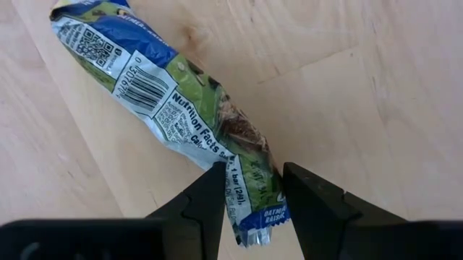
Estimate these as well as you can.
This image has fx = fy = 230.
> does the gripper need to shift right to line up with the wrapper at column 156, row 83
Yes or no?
No.
